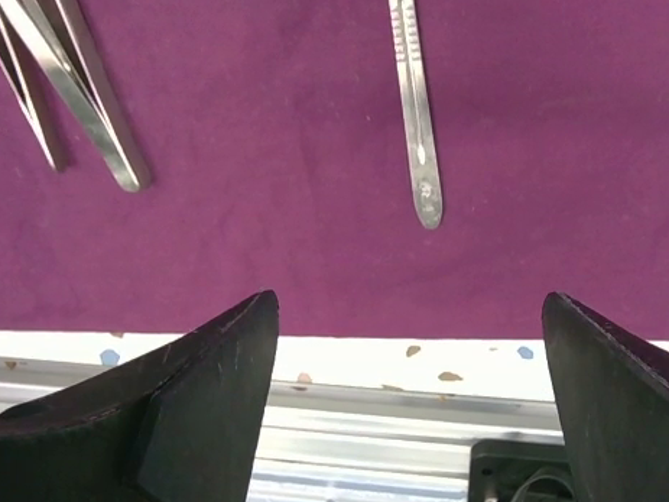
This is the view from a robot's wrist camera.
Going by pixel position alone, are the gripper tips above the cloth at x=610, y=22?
No.
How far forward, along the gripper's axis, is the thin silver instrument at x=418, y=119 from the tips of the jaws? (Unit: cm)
10cm.
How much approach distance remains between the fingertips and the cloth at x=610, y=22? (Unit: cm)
10cm from the fingertips.
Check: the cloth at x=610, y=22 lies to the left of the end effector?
no
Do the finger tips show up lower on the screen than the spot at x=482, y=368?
No.
